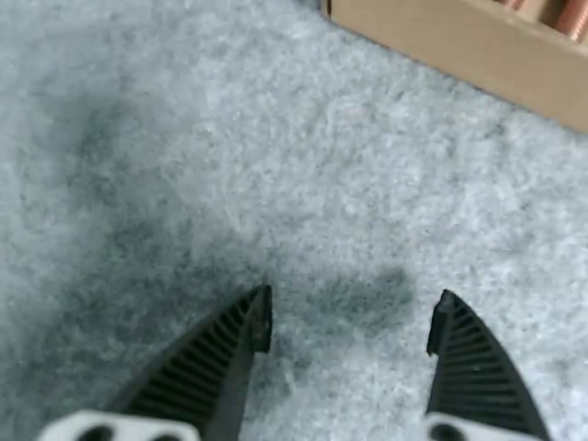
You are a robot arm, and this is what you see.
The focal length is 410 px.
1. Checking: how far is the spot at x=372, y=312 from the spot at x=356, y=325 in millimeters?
7
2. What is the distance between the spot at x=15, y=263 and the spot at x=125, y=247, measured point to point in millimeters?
39
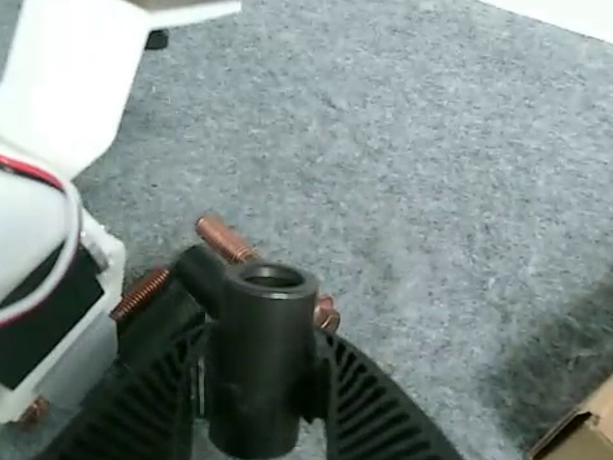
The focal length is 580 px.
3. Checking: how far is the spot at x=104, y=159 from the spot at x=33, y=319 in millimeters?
158
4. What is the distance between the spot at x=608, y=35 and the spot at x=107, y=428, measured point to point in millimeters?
414
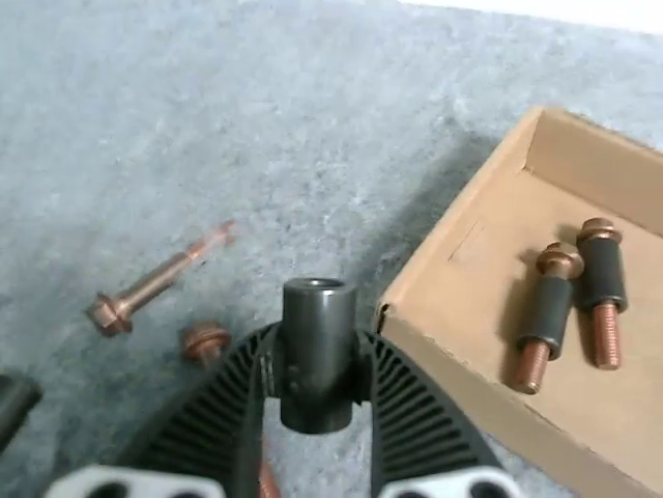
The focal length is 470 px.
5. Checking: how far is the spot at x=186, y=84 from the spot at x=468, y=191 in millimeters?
198
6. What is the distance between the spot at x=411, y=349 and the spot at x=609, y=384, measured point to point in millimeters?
88
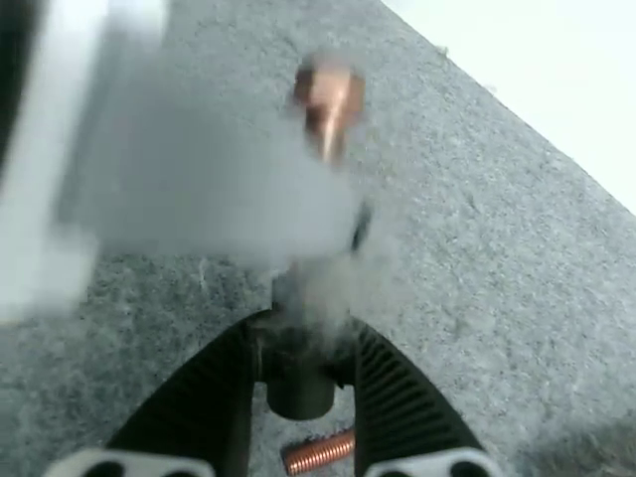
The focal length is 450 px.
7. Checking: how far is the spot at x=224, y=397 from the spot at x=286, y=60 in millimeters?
303
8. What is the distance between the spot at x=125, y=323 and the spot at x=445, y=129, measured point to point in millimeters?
287
